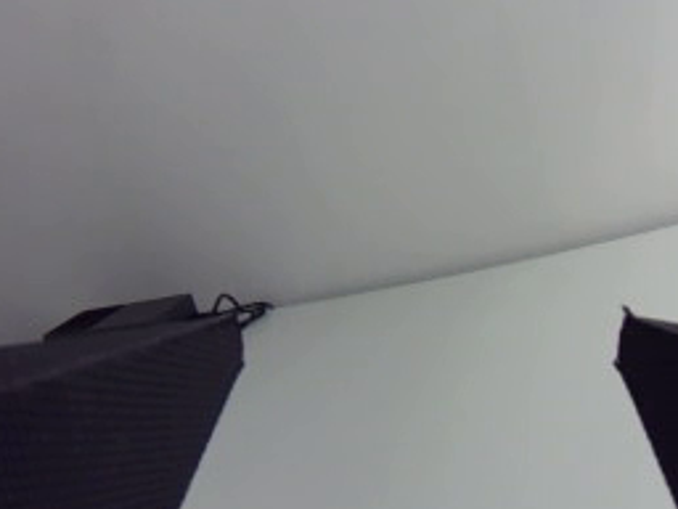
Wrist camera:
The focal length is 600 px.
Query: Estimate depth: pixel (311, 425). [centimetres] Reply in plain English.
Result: The camera is separated from pixel (311, 425) by 52.4 centimetres.
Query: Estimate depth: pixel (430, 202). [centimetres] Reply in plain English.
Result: The camera is separated from pixel (430, 202) by 78.8 centimetres.
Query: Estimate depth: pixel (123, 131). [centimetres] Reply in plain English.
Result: The camera is separated from pixel (123, 131) by 87.8 centimetres.
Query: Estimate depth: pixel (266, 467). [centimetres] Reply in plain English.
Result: The camera is separated from pixel (266, 467) by 47.3 centimetres.
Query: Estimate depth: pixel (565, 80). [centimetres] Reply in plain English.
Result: The camera is separated from pixel (565, 80) by 69.0 centimetres.
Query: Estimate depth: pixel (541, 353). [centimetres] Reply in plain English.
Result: The camera is separated from pixel (541, 353) by 51.3 centimetres.
